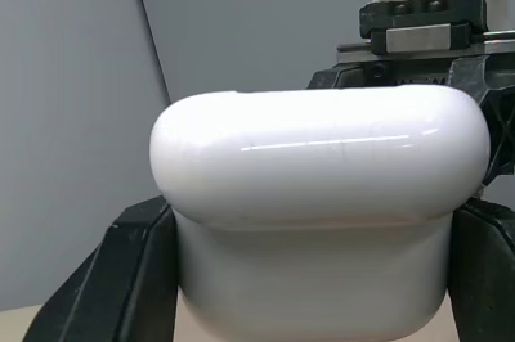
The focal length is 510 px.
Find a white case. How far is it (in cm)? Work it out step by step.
Location: (319, 212)
Opposite edges: (176, 222), (452, 212)
Size in pixels = √((452 - 176)² + (222 - 212)²) = 276 px
Physical size ≈ 4.5 cm
Depth = focal length · physical size / size in pixels = 510 · 4.5 / 276 = 8.3 cm
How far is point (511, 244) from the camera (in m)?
0.07
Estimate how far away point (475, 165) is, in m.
0.07
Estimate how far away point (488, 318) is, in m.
0.08
